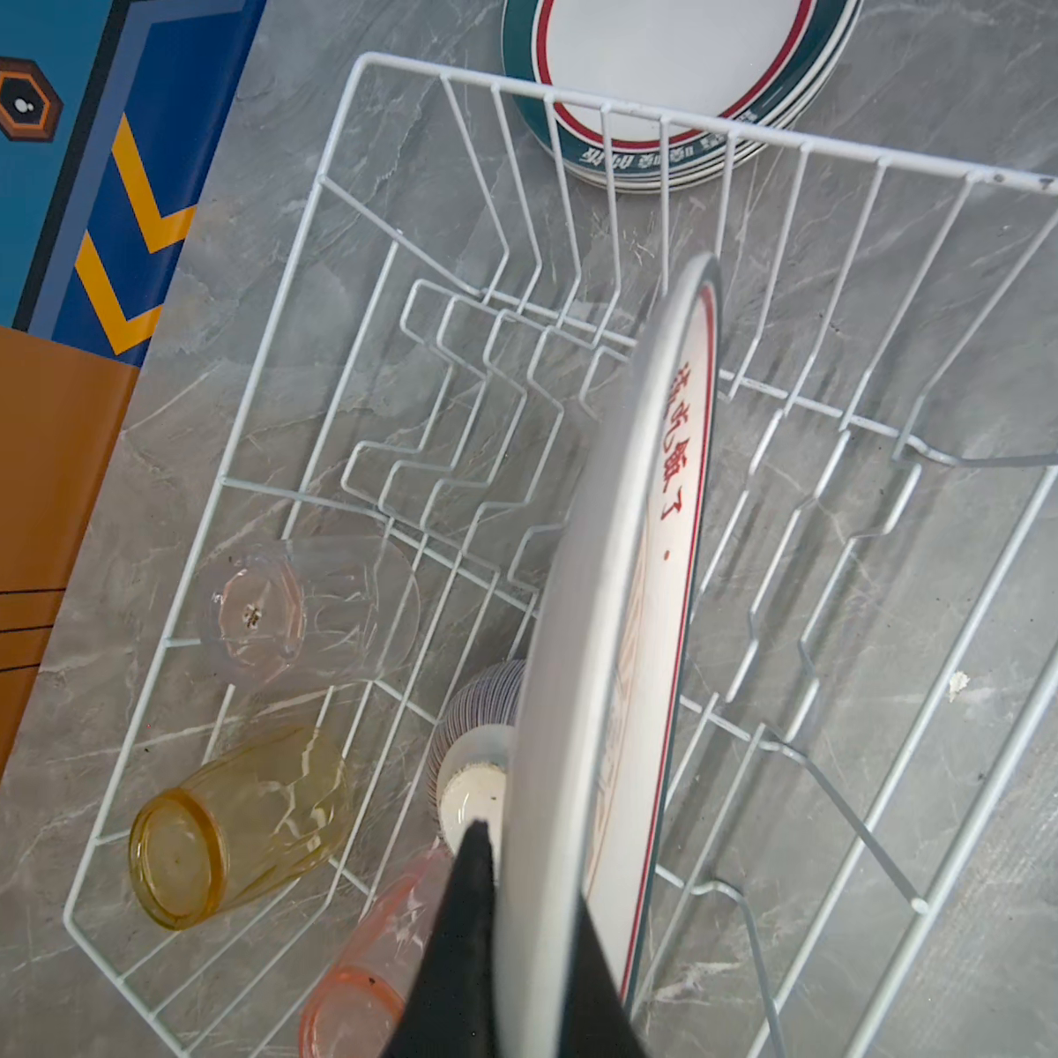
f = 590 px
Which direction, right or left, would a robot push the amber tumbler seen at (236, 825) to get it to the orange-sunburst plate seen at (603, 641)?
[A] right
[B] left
A
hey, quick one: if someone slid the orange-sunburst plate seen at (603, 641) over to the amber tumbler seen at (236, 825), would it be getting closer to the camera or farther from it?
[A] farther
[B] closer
A
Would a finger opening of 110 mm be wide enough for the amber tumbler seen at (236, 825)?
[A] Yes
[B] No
A
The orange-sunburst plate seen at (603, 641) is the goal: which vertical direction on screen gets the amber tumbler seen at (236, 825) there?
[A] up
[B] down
A
